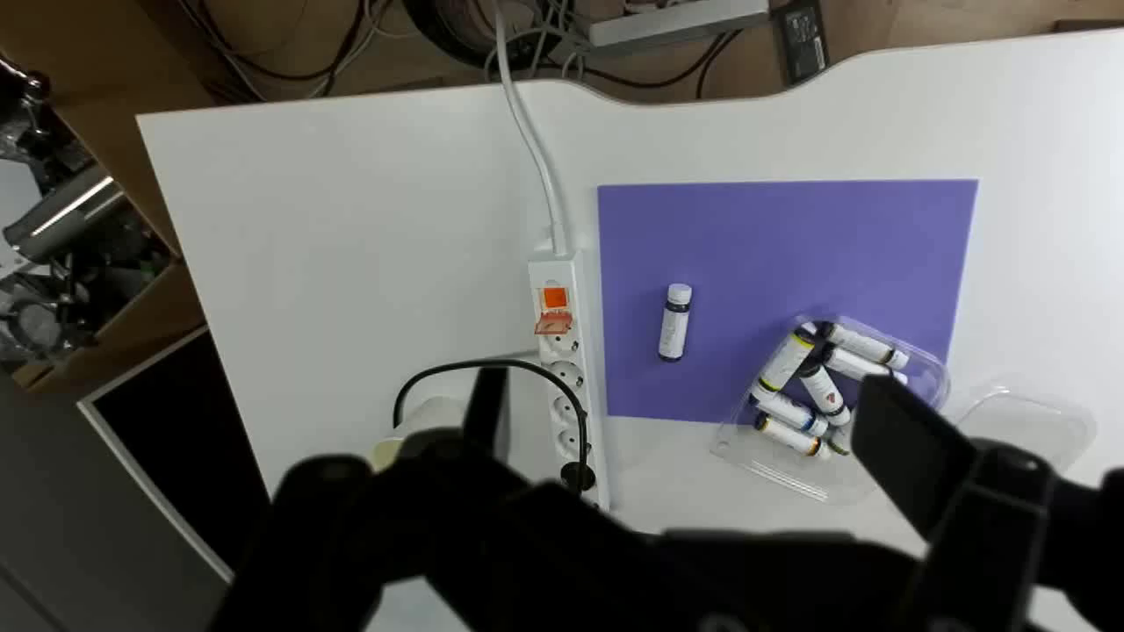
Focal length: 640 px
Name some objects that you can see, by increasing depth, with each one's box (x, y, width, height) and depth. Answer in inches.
purple sheet: [599, 180, 378, 242]; 22.8 in
small white vial: [758, 327, 57, 65]; 23.0 in
small white vial: [823, 323, 87, 47]; 23.4 in
clear plastic lid: [957, 376, 140, 97]; 23.9 in
small white vial: [797, 362, 54, 64]; 24.2 in
small white vial: [659, 284, 33, 78]; 24.5 in
white power strip: [529, 252, 81, 257]; 24.6 in
small white vial: [751, 384, 78, 52]; 25.0 in
small white vial: [754, 413, 77, 46]; 25.5 in
clear plastic container: [710, 313, 240, 191]; 26.6 in
silver metal cylinder: [3, 164, 122, 99]; 44.2 in
black power adapter: [775, 0, 54, 85]; 45.5 in
cardboard box: [0, 0, 216, 392]; 45.7 in

